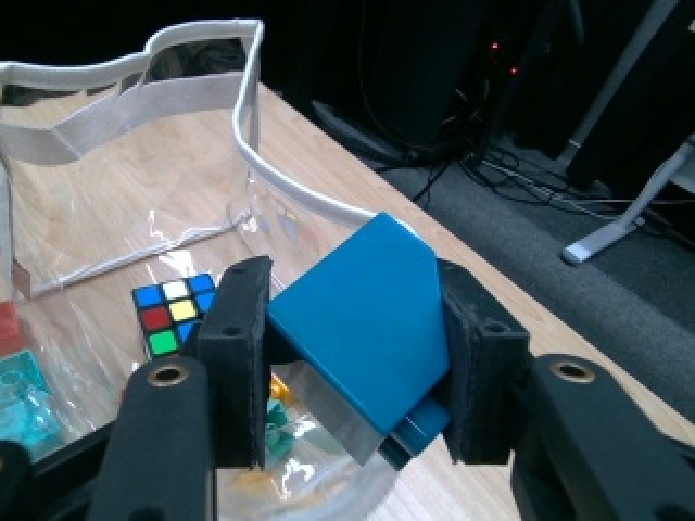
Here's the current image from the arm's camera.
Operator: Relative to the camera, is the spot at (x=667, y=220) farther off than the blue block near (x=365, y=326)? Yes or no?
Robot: Yes.
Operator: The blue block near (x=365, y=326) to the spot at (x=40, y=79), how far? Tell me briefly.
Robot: Looks like 20.8 centimetres.
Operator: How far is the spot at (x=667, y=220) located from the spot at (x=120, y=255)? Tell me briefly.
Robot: Around 207.7 centimetres, point to point.
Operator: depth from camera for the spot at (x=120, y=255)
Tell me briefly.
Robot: 39.5 centimetres.
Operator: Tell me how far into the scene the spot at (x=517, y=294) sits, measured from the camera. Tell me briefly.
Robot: Estimated at 48.6 centimetres.
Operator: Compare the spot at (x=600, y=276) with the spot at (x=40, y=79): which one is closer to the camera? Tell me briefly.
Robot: The spot at (x=40, y=79).
